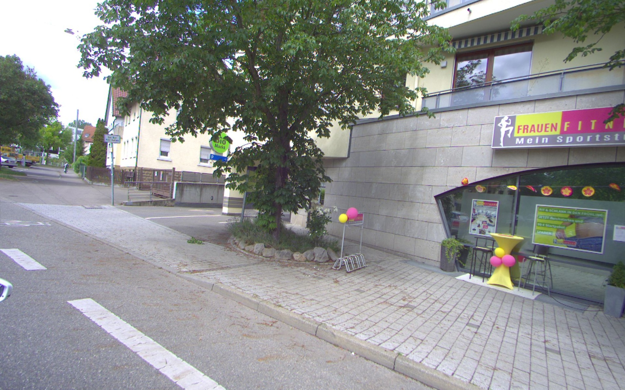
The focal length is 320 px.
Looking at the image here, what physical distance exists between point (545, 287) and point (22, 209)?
49.1 ft

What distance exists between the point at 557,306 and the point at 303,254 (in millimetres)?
5281

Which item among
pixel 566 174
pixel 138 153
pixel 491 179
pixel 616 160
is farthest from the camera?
pixel 138 153

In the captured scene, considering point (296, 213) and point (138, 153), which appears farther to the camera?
point (138, 153)

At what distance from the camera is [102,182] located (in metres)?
24.9

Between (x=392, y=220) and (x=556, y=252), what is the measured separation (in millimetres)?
4204

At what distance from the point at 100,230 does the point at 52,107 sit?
18.0 m

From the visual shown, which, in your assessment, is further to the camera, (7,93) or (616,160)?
(7,93)

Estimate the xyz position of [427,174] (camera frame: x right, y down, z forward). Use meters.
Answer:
(3.26, -0.80, 9.20)

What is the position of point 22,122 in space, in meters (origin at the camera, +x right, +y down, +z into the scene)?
(-18.93, -5.08, 20.85)

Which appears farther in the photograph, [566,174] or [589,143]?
[566,174]

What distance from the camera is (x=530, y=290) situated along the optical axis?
7314mm

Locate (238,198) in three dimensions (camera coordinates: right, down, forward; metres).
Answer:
(-3.89, -0.26, 16.59)

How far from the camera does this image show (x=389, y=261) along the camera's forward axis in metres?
8.68

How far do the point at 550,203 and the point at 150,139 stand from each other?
86.7 feet

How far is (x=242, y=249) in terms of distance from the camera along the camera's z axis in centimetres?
810

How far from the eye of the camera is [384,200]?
1037cm

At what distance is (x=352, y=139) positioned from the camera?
38.6 ft

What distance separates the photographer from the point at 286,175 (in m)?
8.43

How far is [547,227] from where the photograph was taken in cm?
725

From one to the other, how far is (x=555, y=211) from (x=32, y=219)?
13.1 metres

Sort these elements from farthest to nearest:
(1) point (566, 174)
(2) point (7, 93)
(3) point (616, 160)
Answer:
1. (2) point (7, 93)
2. (1) point (566, 174)
3. (3) point (616, 160)

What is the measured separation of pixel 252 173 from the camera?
391 inches
